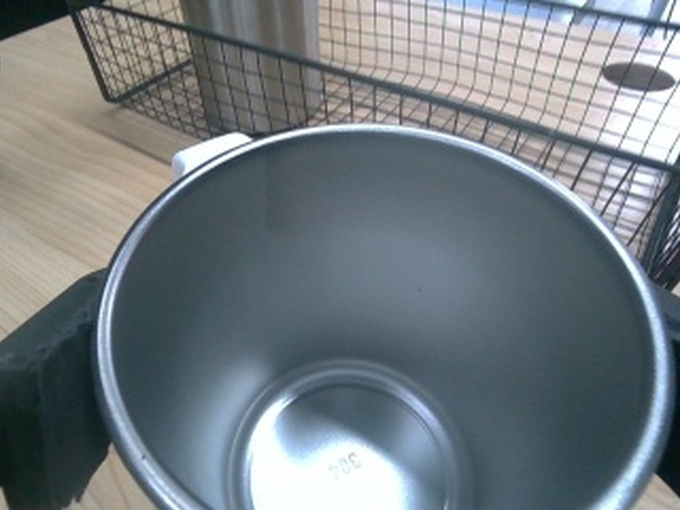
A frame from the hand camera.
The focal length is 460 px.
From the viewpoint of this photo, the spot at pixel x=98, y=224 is 257 mm away.
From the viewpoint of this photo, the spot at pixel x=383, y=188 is 98 mm away.
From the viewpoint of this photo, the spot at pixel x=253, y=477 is 99 mm away.
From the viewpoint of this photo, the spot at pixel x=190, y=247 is 85 mm away.
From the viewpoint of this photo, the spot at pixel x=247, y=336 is 101 mm away.
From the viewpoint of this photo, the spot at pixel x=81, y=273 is 231 mm away.
